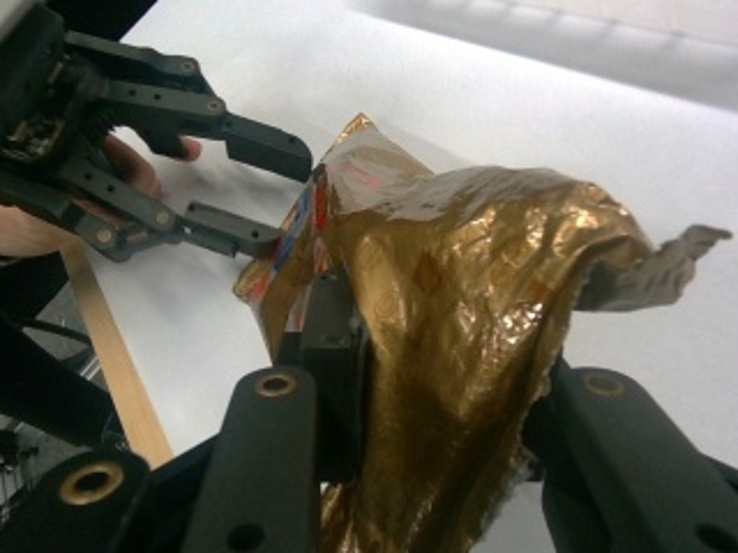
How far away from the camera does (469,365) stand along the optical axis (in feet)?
0.23

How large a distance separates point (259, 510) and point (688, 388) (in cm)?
12.8

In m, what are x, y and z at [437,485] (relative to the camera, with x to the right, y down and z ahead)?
(0.010, 0.031, 0.074)

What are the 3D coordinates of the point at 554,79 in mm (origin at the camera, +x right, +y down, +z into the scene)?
(73, -78, 197)

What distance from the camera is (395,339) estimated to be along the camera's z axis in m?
0.08

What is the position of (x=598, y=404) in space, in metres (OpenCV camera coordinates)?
(0.031, 0.018, 0.069)

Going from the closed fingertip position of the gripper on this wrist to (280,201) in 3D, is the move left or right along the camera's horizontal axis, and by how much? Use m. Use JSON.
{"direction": "left", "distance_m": 0.050}

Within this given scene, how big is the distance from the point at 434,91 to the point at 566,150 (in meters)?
0.07

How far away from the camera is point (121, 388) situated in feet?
0.78

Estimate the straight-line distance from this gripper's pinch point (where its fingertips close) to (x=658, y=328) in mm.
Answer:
82

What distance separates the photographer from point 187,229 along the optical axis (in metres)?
0.20

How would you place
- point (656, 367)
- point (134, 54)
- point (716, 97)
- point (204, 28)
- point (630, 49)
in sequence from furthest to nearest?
point (204, 28)
point (134, 54)
point (630, 49)
point (716, 97)
point (656, 367)

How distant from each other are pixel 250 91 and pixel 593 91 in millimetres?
192

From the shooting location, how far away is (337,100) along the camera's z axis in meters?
0.25

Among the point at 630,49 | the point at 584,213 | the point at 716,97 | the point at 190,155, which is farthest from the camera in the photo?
the point at 190,155

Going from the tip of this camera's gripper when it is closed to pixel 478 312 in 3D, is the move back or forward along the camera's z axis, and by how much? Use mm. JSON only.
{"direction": "back", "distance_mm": 41}

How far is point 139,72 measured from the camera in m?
0.21

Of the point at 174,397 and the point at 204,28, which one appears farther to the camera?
the point at 204,28

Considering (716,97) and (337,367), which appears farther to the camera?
(716,97)

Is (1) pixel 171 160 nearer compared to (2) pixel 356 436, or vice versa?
(2) pixel 356 436

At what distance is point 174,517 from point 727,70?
202 millimetres

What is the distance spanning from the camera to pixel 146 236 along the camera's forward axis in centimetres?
19.9

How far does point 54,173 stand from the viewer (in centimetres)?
19.4

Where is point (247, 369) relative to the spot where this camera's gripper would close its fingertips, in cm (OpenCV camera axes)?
(-5.8, 3.2, 9.4)

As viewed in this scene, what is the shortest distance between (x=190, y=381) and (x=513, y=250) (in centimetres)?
18.3

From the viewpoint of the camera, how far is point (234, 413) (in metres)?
0.07
